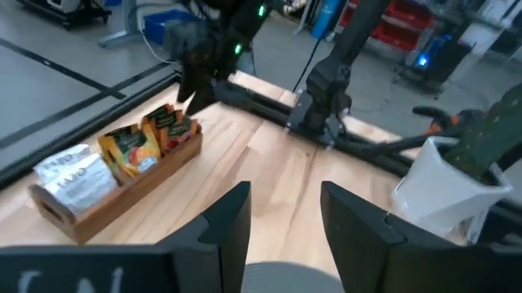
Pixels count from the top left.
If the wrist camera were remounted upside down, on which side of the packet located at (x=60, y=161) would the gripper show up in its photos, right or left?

left

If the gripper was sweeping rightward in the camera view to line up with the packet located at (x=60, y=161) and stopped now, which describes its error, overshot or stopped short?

overshot

